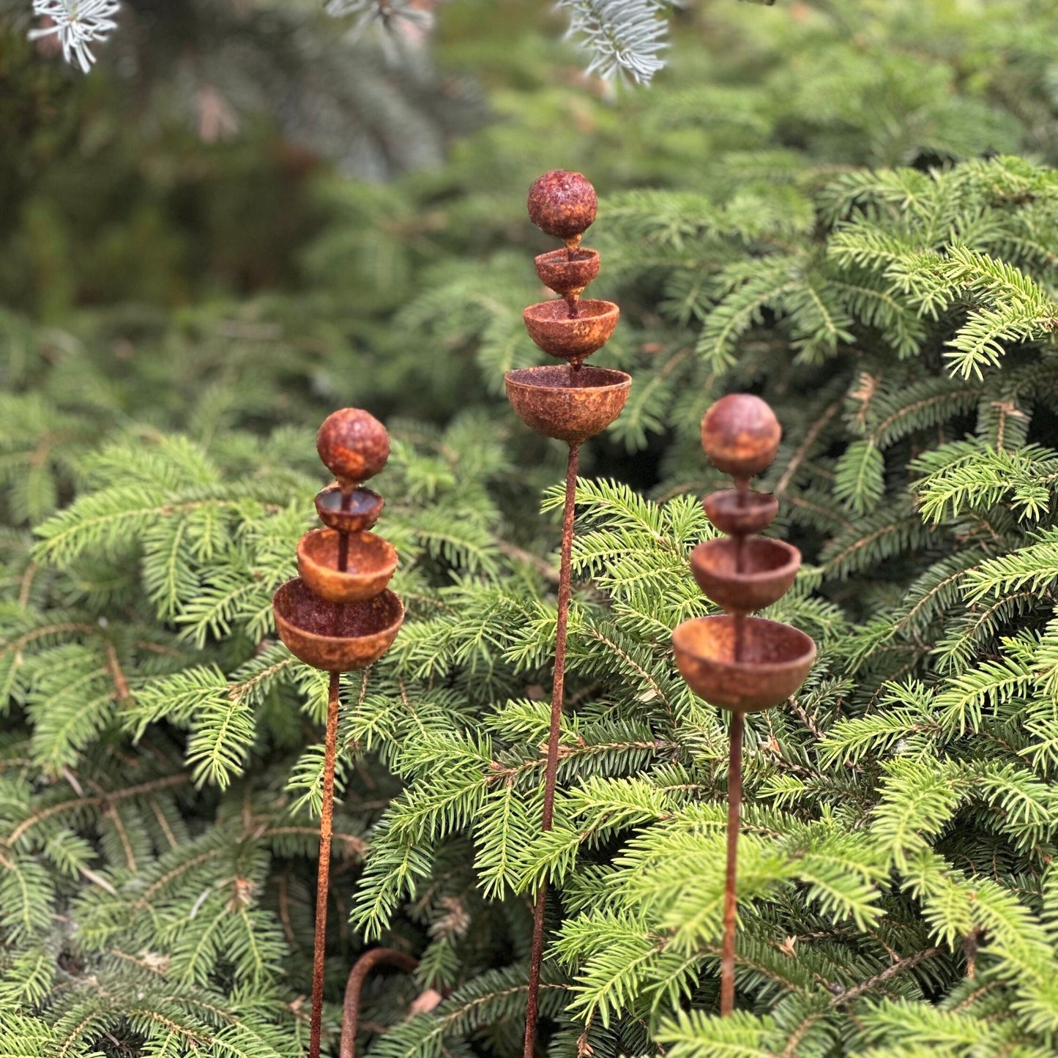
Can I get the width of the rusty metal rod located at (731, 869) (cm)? 0.6 centimetres.
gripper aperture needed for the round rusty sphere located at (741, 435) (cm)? 4.4 centimetres.
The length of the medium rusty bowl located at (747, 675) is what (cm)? 7.6 centimetres.
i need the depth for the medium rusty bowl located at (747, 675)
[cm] 94.1 centimetres.
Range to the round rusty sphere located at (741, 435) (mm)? 938 millimetres.
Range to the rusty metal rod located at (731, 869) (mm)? 977 millimetres.
